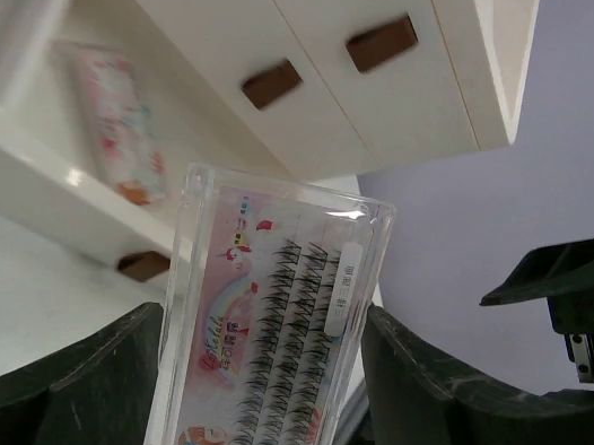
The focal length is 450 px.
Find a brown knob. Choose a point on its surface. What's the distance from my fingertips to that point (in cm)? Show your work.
Where the fingertips would meet: pixel (261, 314), depth ≈ 14.9 cm
Brown knob: pixel (372, 48), depth ≈ 25.3 cm
Ahead = object depth − fingertip depth = 25.3 − 14.9 = 10.4 cm
Right of the fingertips ≈ 6.0 cm
Down from the fingertips ≈ -14.1 cm
Total distance = √(ahead² + right² + down²) = √(10.4² + 6.0² + (-14.1)²) = 18.5 cm
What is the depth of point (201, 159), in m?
0.40
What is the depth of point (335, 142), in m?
0.35
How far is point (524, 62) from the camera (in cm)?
36.1
